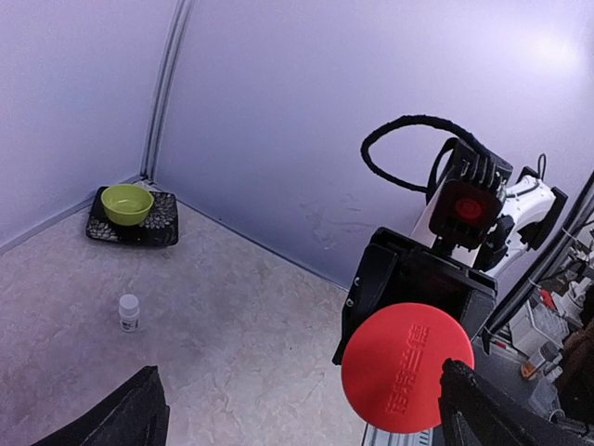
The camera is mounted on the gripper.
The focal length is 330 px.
Q: What sign is the cap at (396,353)'s horizontal offset from centre if rightward counts as positive, positive or negative?
1) negative
2) positive
A: 2
Q: In standard image coordinates, is the x value of the cap at (396,353) greater than half the image width?
1) yes
2) no
A: 1
